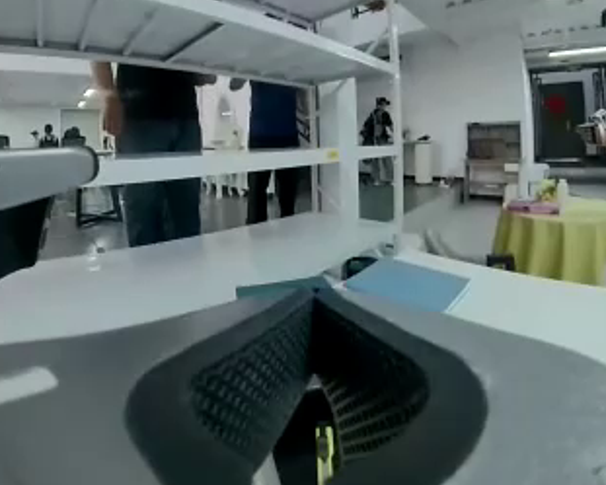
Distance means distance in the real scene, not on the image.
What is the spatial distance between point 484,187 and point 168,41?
445.6cm

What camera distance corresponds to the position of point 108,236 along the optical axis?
244.0cm

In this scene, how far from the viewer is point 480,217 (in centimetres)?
323.2

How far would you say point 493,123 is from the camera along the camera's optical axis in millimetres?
3548

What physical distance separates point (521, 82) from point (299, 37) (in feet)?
13.833

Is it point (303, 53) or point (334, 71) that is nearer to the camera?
point (303, 53)

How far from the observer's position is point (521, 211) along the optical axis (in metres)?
1.121

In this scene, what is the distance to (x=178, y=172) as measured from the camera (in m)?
0.640

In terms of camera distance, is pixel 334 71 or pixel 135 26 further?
pixel 334 71

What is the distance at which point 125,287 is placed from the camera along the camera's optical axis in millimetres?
849

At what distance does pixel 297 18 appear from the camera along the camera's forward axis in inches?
55.33

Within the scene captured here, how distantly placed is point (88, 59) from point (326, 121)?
51.57 inches

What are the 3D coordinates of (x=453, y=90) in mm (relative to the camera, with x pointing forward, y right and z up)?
(3783, 2376, 2238)

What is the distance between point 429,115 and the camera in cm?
416.8

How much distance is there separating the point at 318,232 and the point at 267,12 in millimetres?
1257

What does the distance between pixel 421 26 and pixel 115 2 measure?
13.165 feet

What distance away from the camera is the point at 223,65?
114.0cm

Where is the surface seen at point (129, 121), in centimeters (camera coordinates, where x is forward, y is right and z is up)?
(116.4, -81.5, 50.6)

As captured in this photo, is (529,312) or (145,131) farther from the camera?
(145,131)

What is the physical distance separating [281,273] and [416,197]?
306.8 centimetres

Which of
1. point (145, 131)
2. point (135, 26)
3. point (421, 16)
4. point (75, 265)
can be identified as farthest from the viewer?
point (421, 16)

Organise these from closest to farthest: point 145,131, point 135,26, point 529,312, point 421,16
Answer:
point 529,312
point 135,26
point 145,131
point 421,16

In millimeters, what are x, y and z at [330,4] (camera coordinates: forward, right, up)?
(1225, 142, 1265)
